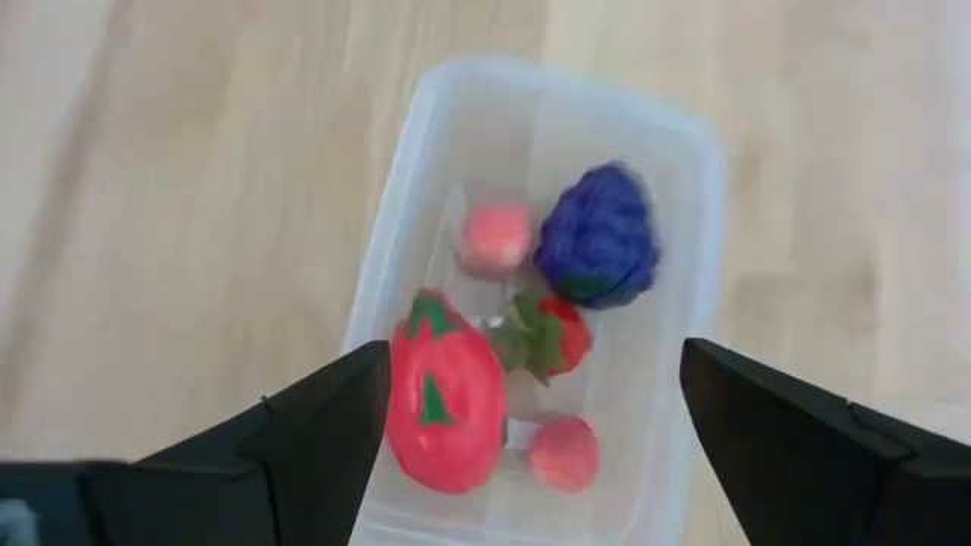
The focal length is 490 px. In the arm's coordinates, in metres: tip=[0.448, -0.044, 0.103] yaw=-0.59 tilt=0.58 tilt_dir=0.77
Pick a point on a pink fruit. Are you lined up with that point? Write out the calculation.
Pink fruit: at (565, 446)
Going straight down, the gripper lands at: (493, 367)
Offset right in the picture ~ 0.032 m
Offset up in the picture ~ -0.030 m
Picture right, in the arm's axes = (cos(yaw), sin(yaw)) = (cos(-0.59), sin(-0.59)) = (0.831, -0.556)
Picture up, in the arm's axes = (-sin(yaw), cos(yaw)) = (0.556, 0.831)
Move = offset right * picture right + offset up * picture up = 0.032 * (0.831, -0.556) + (-0.030) * (0.556, 0.831) = (0.010, -0.043) m
New position = tip + move = (0.448, -0.044) + (0.010, -0.043) = (0.458, -0.087) m
Distance to move = sqrt(0.010**2 + (-0.043)**2) = 0.044 m
Lined up (within 0.02 m)? 0.044 >= 0.02, so no
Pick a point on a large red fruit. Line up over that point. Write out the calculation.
Large red fruit: at (446, 404)
Going straight down, the gripper lands at: (493, 367)
Offset right in the picture ~ -0.016 m
Offset up in the picture ~ -0.012 m
Picture right, in the arm's axes = (cos(yaw), sin(yaw)) = (cos(-0.59), sin(-0.59)) = (0.831, -0.556)
Picture up, in the arm's axes = (-sin(yaw), cos(yaw)) = (0.556, 0.831)
Move = offset right * picture right + offset up * picture up = -0.016 * (0.831, -0.556) + (-0.012) * (0.556, 0.831) = (-0.020, -0.001) m
New position = tip + move = (0.448, -0.044) + (-0.020, -0.001) = (0.428, -0.045) m
Distance to move = sqrt((-0.020)**2 + (-0.001)**2) = 0.02002 m
Lined up before moving (within 0.02 m)? 0.02002 >= 0.02, so no
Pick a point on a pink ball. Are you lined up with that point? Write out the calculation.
Pink ball: at (496, 232)
Going straight down, the gripper lands at: (493, 367)
Offset right in the picture ~ 0.003 m
Offset up in the picture ~ 0.053 m
Picture right, in the arm's axes = (cos(yaw), sin(yaw)) = (cos(-0.59), sin(-0.59)) = (0.831, -0.556)
Picture up, in the arm's axes = (-sin(yaw), cos(yaw)) = (0.556, 0.831)
Move = offset right * picture right + offset up * picture up = 0.003 * (0.831, -0.556) + 0.053 * (0.556, 0.831) = (0.032, 0.042) m
New position = tip + move = (0.448, -0.044) + (0.032, 0.042) = (0.480, -0.002) m
Distance to move = sqrt(0.032**2 + 0.042**2) = 0.053 m
Lined up (within 0.02 m)? 0.053 >= 0.02, so no
